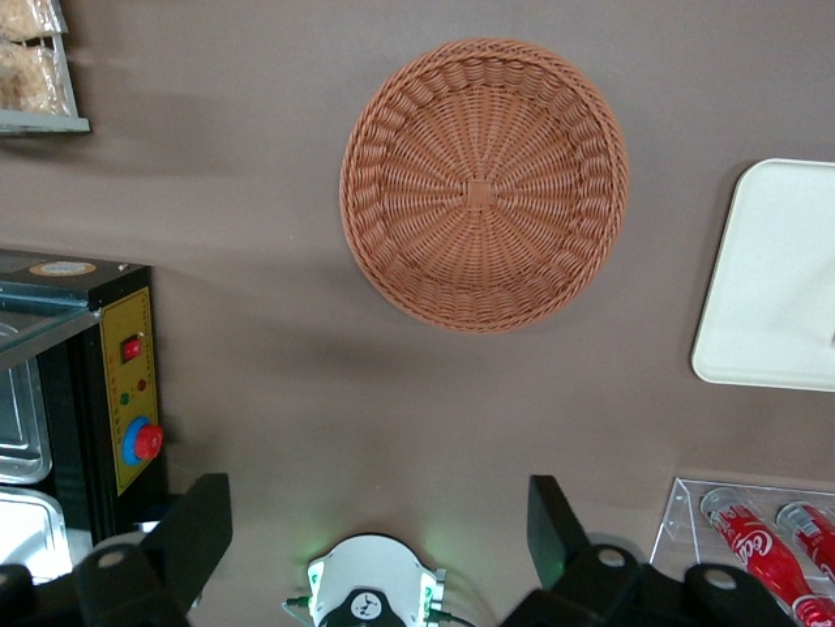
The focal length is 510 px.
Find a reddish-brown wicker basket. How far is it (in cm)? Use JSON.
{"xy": [485, 176], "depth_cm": 54.9}
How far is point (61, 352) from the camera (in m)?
0.497
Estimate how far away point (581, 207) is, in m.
0.551
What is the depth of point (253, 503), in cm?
71.5
